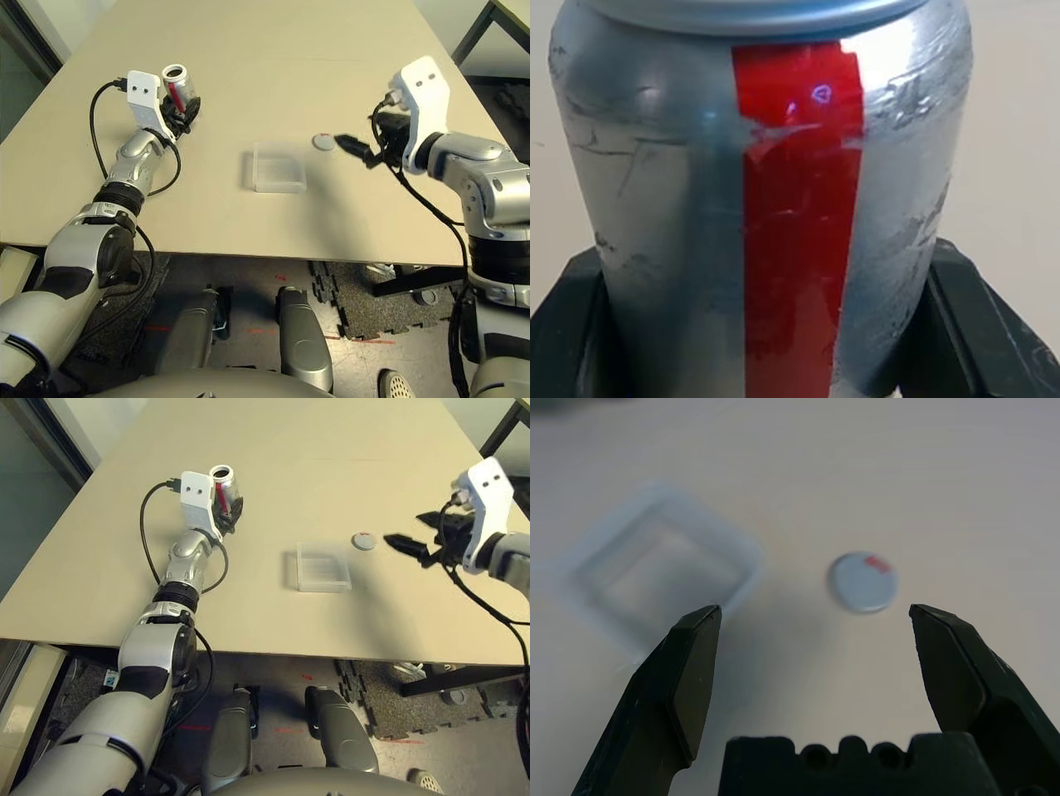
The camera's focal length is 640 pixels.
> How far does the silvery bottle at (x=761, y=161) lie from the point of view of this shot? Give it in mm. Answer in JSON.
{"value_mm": 63}
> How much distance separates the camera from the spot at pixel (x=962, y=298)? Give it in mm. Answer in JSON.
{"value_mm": 91}
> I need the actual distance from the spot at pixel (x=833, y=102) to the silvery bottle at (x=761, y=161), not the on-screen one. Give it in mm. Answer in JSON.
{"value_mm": 9}
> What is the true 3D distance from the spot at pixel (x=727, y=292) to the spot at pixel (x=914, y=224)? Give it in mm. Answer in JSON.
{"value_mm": 24}
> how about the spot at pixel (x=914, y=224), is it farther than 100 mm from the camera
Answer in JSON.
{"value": false}
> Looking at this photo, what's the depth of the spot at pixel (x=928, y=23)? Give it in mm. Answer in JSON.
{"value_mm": 68}
